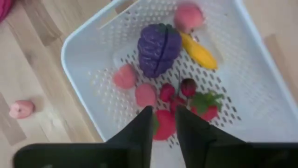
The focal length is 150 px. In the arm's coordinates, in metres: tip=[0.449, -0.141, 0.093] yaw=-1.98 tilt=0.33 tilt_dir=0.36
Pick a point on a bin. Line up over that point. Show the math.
Bin: pixel (93, 28)
Spot straight below the gripper: (174, 90)
Gap right in the picture ≈ -0.066 m
Gap up in the picture ≈ 0.065 m
Picture right, in the arm's axes = (cos(yaw), sin(yaw)) = (cos(-1.98), sin(-1.98)) = (-0.398, -0.917)
Picture up, in the arm's axes = (-sin(yaw), cos(yaw)) = (0.917, -0.398)
Move = gap right * picture right + gap up * picture up = -0.066 * (-0.398, -0.917) + 0.065 * (0.917, -0.398) = (0.086, 0.035) m
Goal = tip + move = (0.449, -0.141) + (0.086, 0.035) = (0.535, -0.106) m
Distance to move = sqrt(0.086^2 + 0.035^2) = 0.093 m
Already lined up (within 0.02 m)? 0.093 >= 0.02, so no
